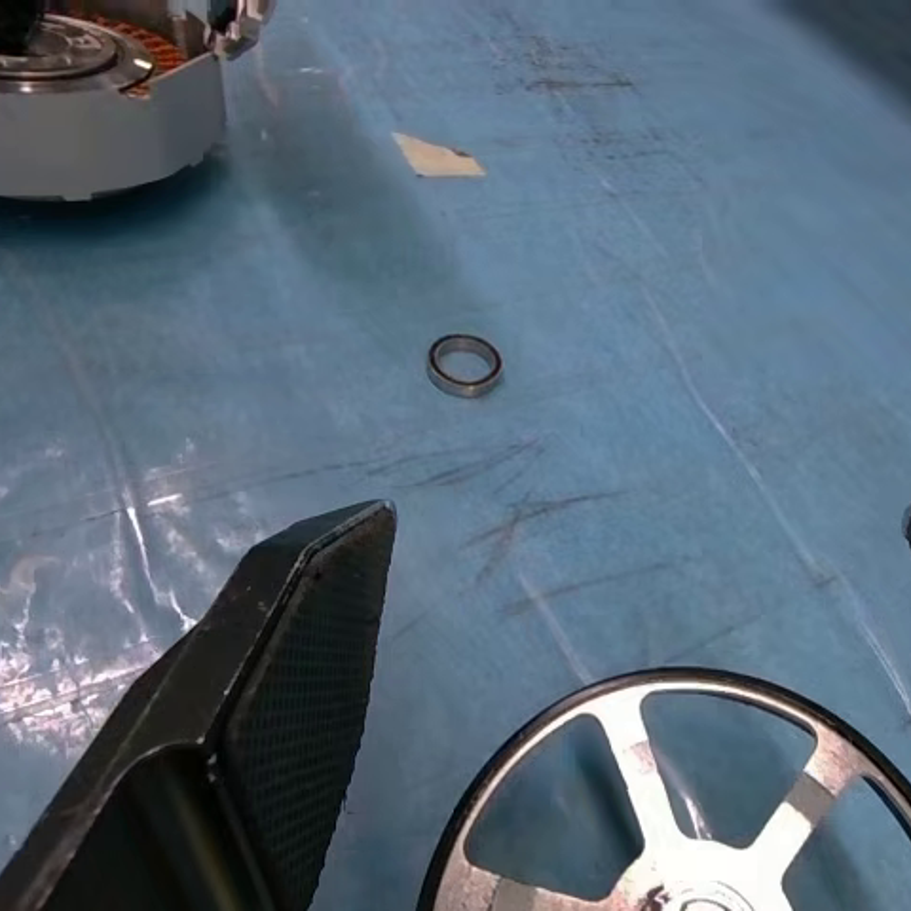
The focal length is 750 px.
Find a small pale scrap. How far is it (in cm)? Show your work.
Pixel: (429, 160)
Endpoints: (404, 152), (484, 176)
Size in pixels = √((484 - 404)² + (176 - 152)²) = 84 px
Physical size ≈ 2.8 cm
Distance = focal length × physical size / size in pixels = 750 × 2.8 / 84 = 25.0 cm
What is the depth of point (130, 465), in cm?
16.2
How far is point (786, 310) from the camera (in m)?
0.26
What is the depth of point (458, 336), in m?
0.20
